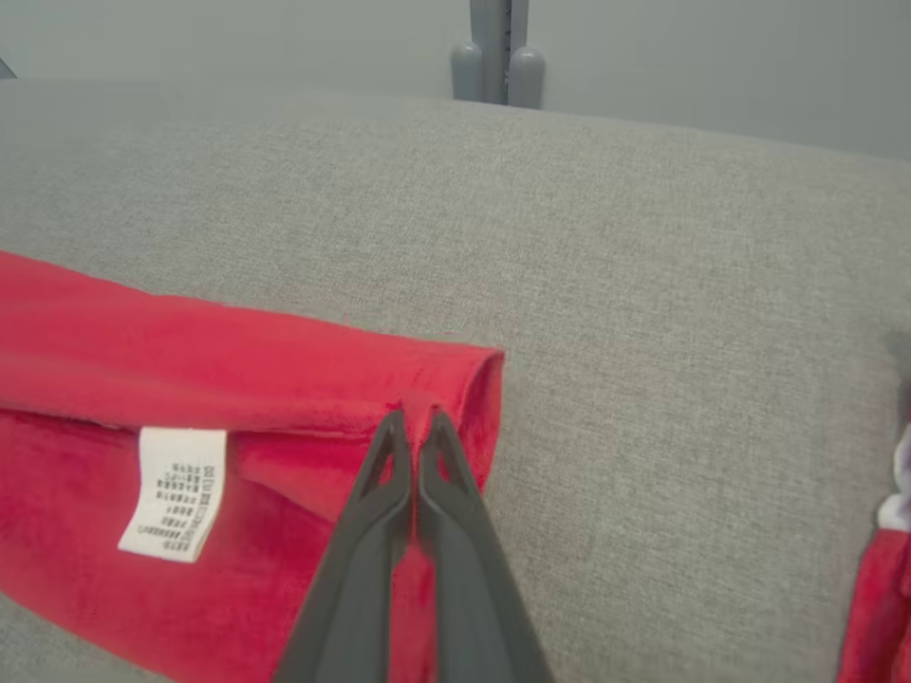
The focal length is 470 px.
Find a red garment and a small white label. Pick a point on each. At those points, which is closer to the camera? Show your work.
Red garment: pixel (19, 354), depth ≈ 17.8 cm
Small white label: pixel (183, 482), depth ≈ 12.3 cm
Comparison: 12.3 < 17.8
Closer: small white label
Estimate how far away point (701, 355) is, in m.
0.174
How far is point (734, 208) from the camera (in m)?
0.212
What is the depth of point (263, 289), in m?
0.218
